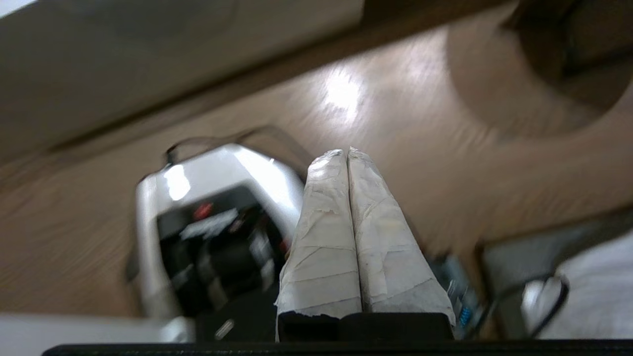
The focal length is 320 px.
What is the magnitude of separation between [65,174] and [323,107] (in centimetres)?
87.2

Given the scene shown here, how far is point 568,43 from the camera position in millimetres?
834

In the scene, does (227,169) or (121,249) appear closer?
(227,169)

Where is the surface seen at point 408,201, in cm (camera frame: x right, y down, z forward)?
(26.7, 6.8, 95.1)

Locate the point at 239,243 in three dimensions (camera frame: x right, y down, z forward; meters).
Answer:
(-0.190, 0.155, 0.767)

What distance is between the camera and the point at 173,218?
0.76 metres

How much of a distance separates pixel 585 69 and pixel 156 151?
125.4cm

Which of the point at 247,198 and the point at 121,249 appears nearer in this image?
the point at 247,198

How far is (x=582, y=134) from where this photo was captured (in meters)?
0.88

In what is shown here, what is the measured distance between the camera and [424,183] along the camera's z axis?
939mm

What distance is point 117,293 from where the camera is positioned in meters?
1.08

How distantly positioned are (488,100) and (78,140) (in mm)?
1254

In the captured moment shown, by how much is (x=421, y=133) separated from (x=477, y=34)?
0.987ft

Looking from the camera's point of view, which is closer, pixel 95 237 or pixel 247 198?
pixel 247 198

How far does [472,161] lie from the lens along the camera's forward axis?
92.0cm

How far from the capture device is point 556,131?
0.89 m

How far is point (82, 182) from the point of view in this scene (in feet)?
3.40

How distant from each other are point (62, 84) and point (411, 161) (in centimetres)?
86.3

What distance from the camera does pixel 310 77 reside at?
0.93 m

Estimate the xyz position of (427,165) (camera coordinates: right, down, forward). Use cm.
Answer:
(31.6, -3.8, 93.1)

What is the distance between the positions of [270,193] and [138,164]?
1.823 ft
